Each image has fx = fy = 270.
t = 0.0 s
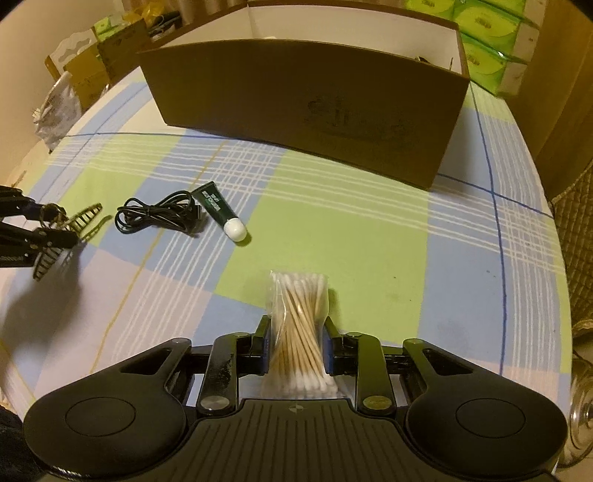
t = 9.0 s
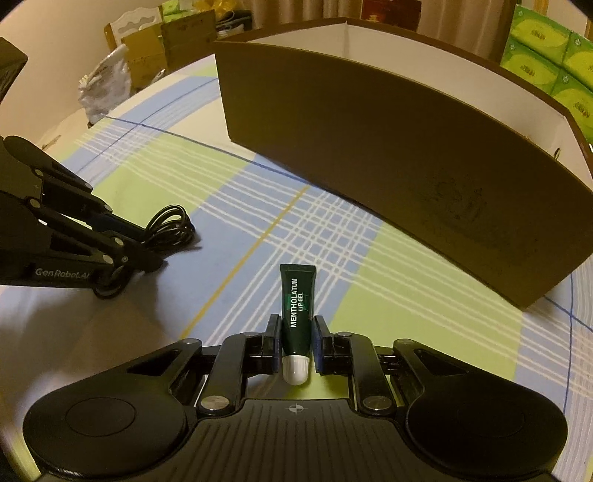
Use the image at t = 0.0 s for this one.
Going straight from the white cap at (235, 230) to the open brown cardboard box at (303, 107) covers 4.8 in.
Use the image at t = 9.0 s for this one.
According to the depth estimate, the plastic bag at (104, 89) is 30.7 in from the camera.
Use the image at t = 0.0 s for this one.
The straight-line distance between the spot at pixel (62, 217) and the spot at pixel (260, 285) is 8.8 in.
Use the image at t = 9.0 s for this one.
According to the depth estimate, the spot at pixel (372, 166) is 7.5 in from the camera.
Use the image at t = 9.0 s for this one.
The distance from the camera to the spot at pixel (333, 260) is 7.9 in.
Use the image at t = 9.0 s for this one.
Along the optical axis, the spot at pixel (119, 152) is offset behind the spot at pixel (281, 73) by 4.6 in.
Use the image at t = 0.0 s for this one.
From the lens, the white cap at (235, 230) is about 8.2 in away.
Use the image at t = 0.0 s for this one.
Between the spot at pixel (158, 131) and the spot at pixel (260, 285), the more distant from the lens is the spot at pixel (158, 131).
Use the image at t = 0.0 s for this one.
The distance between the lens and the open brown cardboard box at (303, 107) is 8.5 in.
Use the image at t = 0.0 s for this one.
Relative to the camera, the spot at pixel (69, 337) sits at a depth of 7.2 in.
